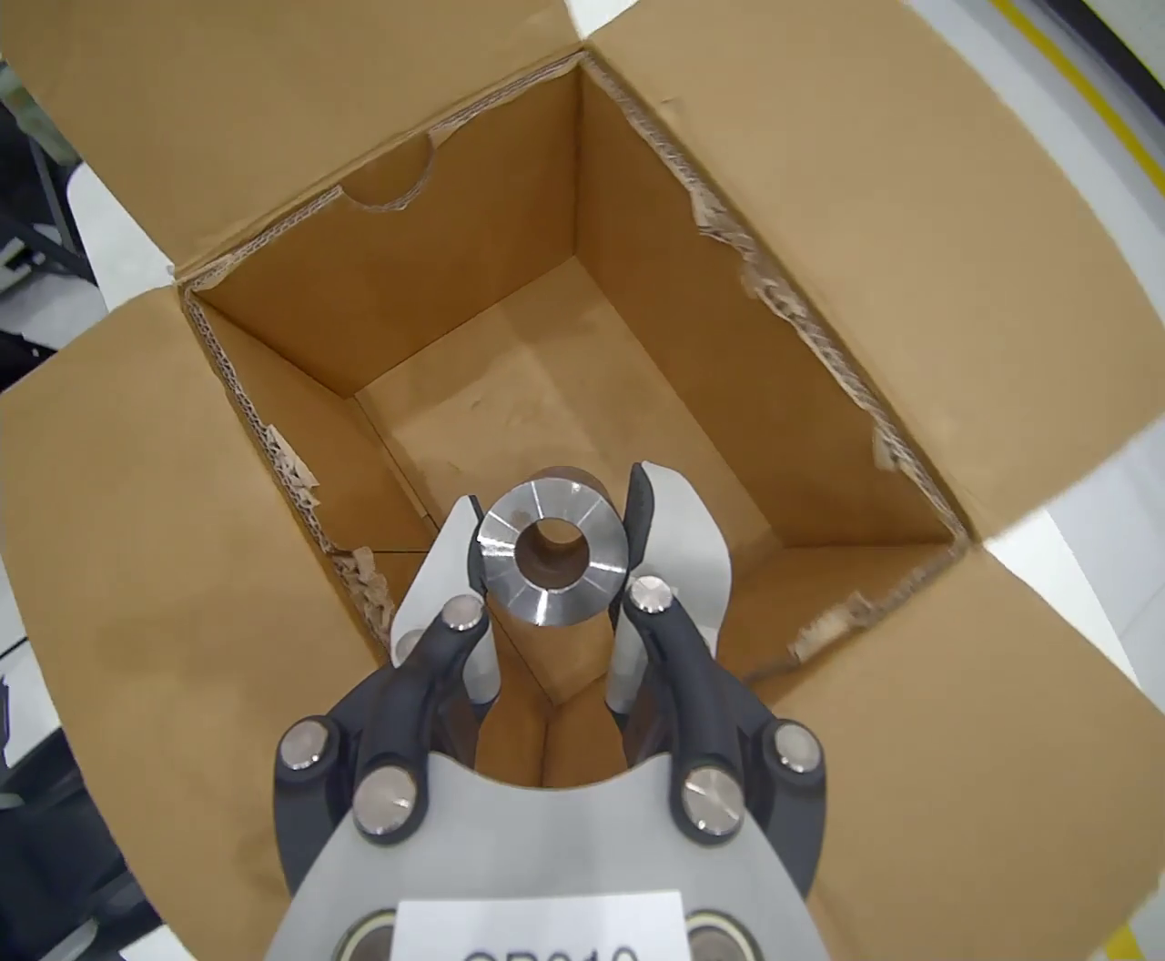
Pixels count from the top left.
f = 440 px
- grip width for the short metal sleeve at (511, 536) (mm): 38
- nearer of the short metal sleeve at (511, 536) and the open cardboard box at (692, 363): short metal sleeve
